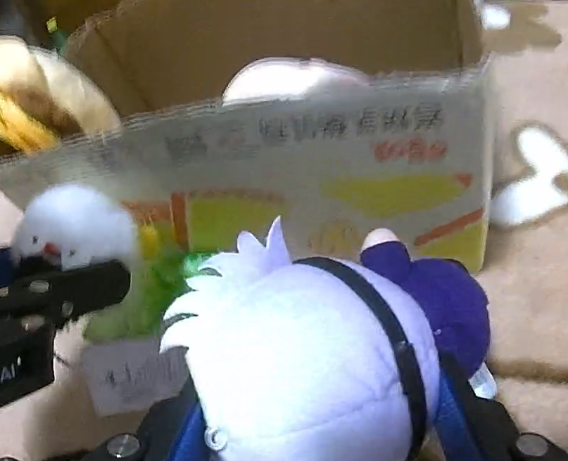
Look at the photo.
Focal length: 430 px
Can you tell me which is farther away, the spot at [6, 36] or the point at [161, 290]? The spot at [6, 36]
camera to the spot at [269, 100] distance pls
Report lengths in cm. 12.1 centimetres
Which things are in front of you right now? I can see a lavender plush with a black band, a dark purple soft item, a round white item, something green, and an open cardboard box with soft-looking items in it.
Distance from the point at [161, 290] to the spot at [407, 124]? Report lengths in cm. 13.9 centimetres
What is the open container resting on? The cardboard box is on a beige fabric surface with white patterns.
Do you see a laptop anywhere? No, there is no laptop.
